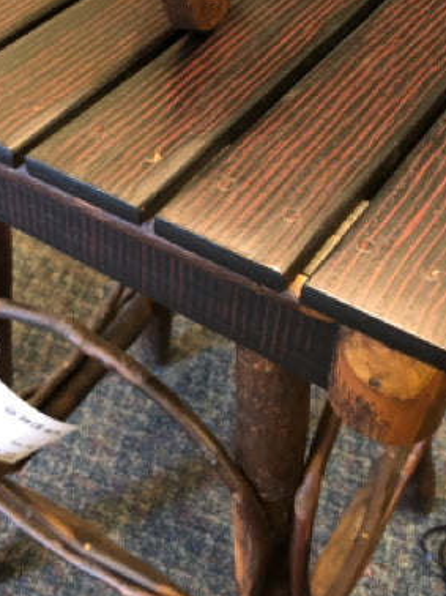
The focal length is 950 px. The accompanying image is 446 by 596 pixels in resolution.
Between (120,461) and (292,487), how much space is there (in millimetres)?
553

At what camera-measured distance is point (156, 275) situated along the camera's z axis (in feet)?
1.82

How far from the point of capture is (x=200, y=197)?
20.4 inches

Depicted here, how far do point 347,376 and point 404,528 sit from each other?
0.72 meters

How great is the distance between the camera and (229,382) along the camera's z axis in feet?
4.36

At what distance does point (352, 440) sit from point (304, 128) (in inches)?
30.3

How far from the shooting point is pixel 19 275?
1464 mm

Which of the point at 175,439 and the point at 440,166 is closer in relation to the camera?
the point at 440,166

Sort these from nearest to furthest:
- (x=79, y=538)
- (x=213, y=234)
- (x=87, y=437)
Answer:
(x=213, y=234) < (x=79, y=538) < (x=87, y=437)

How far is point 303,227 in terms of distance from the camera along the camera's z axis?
1.65 ft

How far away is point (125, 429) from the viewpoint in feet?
4.14

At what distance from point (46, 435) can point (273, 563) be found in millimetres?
205

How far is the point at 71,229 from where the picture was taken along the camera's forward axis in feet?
1.88

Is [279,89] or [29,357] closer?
[279,89]

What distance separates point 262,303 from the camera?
517mm

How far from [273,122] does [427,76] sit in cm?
11

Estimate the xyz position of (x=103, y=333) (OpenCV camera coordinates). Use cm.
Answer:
(-14, 4, 111)

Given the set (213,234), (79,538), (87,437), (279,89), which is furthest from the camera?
(87,437)

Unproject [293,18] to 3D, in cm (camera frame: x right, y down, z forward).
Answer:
(5, -19, 66)

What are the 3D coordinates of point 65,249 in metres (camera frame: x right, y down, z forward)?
(-0.10, -0.03, 0.59)

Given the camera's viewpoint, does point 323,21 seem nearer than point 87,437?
Yes

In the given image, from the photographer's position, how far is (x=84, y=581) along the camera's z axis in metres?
1.10

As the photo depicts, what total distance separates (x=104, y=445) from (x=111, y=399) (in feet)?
0.25
